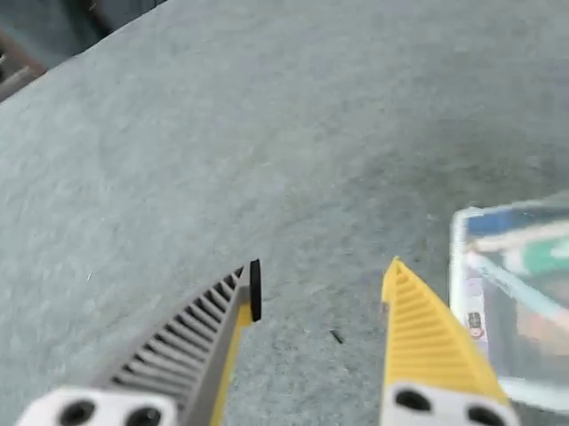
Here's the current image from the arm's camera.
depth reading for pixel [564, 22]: 0.334 m
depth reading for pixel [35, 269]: 0.387 m
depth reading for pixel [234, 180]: 0.364 m
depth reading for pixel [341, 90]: 0.364 m
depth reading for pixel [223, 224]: 0.356 m
